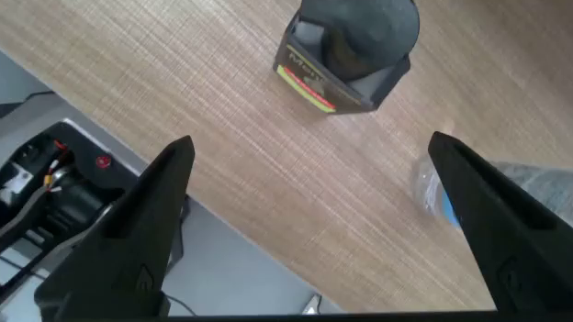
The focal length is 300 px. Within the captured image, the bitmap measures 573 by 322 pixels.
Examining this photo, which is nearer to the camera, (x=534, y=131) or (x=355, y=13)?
(x=355, y=13)

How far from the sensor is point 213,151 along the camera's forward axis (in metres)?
0.241

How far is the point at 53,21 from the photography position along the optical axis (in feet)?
0.706

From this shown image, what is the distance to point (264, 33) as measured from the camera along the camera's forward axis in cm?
23.1

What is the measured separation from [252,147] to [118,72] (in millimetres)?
116

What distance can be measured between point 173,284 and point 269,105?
0.944 m

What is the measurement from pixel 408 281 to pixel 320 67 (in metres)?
0.230

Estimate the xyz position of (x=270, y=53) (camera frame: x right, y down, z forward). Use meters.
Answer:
(-0.012, -0.084, 0.234)

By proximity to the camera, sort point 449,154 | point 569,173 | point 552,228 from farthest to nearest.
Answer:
point 569,173, point 449,154, point 552,228

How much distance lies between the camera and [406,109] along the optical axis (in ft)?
0.833

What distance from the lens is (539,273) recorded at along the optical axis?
0.064 meters

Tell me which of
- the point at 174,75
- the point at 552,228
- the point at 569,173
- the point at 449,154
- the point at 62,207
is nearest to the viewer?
the point at 552,228

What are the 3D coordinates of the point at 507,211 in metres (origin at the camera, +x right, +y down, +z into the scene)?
(0.056, 0.013, 0.076)

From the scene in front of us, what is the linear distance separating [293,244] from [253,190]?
6.0cm

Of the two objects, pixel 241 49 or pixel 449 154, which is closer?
pixel 449 154

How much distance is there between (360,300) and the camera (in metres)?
0.278

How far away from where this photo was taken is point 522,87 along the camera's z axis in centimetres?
26.2

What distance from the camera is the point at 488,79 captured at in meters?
0.257

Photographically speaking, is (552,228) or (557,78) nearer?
(552,228)

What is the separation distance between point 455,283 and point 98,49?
0.370 metres

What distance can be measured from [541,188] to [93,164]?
80.2 centimetres

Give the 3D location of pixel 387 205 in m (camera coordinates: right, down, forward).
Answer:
(0.089, 0.039, 0.266)

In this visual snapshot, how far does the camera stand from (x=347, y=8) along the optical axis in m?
0.108
